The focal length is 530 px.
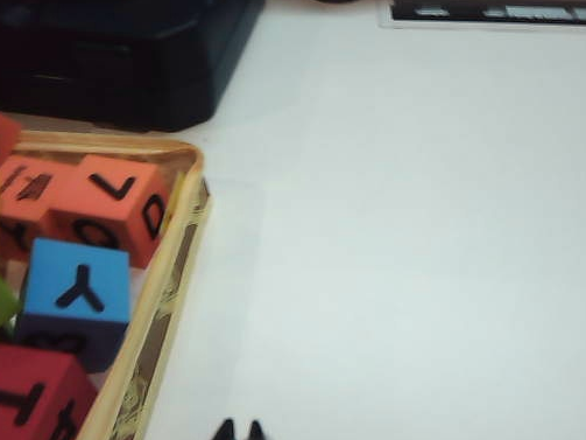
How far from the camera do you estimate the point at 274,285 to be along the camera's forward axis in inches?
13.67

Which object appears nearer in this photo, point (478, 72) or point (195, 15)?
point (195, 15)

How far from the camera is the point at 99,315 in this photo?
270 millimetres

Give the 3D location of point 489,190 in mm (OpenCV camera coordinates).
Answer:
(150, -22, 404)

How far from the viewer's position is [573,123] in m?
0.46

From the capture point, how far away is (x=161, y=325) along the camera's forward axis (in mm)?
311

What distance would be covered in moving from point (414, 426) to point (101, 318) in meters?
0.17

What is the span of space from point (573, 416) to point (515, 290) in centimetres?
8.3

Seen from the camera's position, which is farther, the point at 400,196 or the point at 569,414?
the point at 400,196

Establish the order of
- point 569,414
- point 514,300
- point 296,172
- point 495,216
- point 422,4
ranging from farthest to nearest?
1. point 422,4
2. point 296,172
3. point 495,216
4. point 514,300
5. point 569,414

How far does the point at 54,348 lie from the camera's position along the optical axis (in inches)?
10.82

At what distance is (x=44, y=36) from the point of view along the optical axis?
0.41m

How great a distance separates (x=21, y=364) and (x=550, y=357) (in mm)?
286

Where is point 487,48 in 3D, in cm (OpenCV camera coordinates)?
(19.6, -17.3, 54.0)

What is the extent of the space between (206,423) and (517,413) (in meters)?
0.17

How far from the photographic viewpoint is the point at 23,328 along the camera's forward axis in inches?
10.30

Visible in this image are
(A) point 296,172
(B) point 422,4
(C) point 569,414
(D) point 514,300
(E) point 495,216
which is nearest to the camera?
(C) point 569,414

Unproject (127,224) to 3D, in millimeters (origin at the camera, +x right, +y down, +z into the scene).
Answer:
(-101, 3, 322)

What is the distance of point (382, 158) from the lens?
17.00 inches

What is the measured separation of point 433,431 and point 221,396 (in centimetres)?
11.7

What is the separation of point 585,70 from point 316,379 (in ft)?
1.35

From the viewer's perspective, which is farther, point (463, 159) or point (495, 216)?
point (463, 159)

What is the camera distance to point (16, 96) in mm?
455
